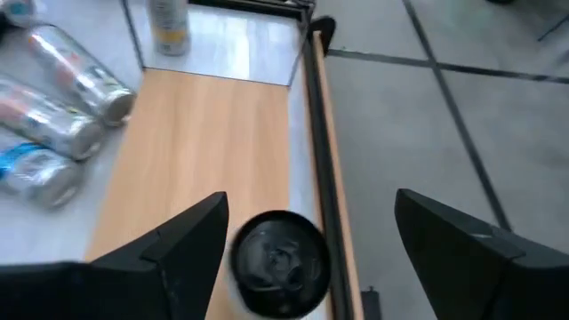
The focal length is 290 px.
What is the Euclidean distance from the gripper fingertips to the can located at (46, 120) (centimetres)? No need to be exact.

34 cm

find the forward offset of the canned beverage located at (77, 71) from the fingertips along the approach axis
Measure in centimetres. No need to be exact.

27 cm

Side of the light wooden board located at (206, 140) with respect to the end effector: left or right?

left

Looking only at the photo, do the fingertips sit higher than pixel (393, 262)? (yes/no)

yes

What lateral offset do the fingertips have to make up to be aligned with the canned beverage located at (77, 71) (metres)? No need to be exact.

left: 0.26 m

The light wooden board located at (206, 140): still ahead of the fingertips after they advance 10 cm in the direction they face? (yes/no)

yes

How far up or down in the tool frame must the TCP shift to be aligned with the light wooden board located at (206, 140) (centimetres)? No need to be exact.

down: 5 cm

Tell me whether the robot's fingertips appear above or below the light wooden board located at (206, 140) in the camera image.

below

